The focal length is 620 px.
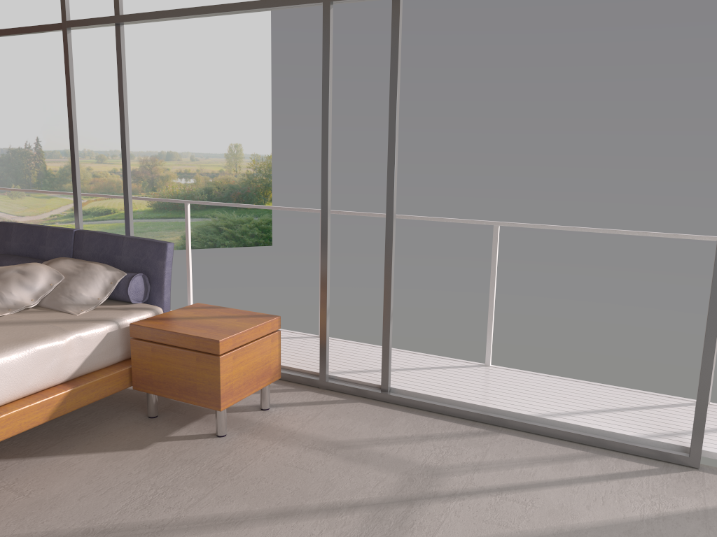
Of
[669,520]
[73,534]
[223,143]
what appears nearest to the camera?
[73,534]

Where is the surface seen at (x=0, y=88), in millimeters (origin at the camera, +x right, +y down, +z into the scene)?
(-11818, -5950, 20490)

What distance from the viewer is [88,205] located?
22.2 metres

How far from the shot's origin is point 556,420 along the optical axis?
3.46m

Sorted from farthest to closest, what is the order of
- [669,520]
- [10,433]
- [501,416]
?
[501,416] → [10,433] → [669,520]

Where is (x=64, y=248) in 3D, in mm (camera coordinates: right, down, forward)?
(-2030, -138, 4292)

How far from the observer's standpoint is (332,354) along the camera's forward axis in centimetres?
450

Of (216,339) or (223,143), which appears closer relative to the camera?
(216,339)

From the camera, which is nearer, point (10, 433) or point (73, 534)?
point (73, 534)

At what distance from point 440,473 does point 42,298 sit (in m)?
2.54

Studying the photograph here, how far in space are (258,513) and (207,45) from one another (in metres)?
22.8

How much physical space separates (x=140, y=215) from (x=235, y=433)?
21.1 meters

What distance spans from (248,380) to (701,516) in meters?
2.26

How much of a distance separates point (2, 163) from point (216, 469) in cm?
2163

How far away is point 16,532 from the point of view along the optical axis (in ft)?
8.15

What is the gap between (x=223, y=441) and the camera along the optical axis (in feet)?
10.8

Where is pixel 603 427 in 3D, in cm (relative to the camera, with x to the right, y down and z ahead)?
(134, 87, 338)

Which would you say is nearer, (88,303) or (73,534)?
(73,534)

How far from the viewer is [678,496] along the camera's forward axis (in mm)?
2849

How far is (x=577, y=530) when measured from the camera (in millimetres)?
2574

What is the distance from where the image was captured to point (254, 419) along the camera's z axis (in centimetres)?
357

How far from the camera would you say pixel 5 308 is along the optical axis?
3592 mm

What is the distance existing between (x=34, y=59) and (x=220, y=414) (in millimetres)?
21591
